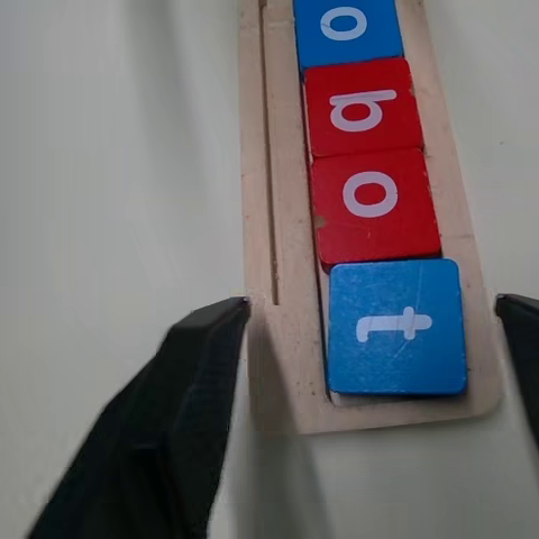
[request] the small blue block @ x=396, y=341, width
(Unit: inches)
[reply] around 1.2 in
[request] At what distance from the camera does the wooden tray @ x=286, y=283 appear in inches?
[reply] around 4.7 in
